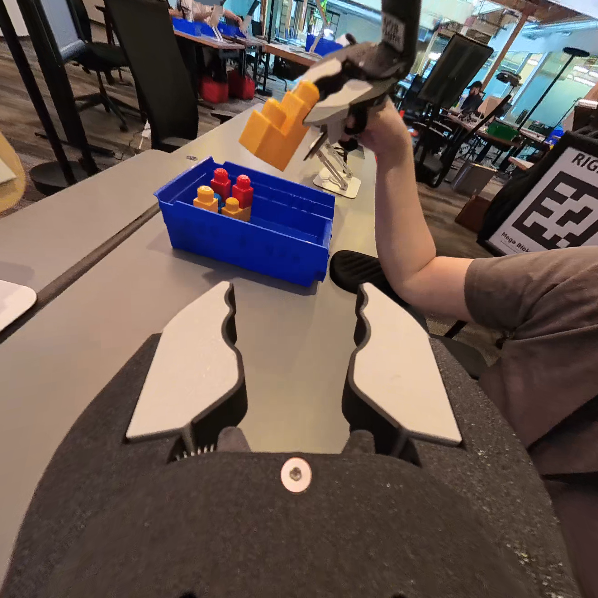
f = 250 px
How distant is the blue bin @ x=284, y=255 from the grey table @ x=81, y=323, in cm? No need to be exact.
29 centimeters.
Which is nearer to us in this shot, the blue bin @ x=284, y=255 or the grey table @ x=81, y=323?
The grey table.
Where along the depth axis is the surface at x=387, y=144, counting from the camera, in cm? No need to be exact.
38 centimeters.
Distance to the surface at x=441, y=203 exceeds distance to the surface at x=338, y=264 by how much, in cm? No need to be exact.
273 centimeters.
